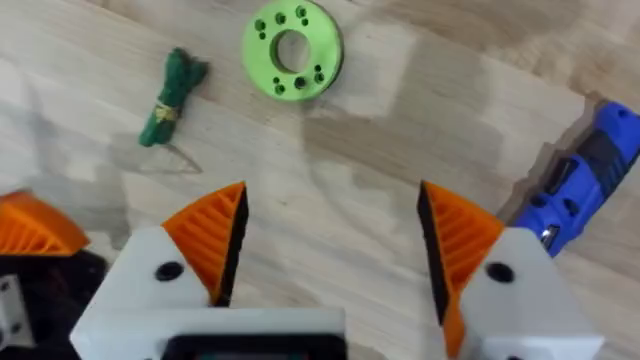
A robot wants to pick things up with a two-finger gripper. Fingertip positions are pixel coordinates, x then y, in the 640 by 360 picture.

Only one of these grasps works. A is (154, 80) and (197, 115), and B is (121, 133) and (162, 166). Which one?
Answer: A

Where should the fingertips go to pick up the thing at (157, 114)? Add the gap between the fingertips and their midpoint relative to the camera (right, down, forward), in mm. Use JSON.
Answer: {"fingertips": [[156, 88], [190, 112]], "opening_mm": 41, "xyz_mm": [-153, -74, 369]}

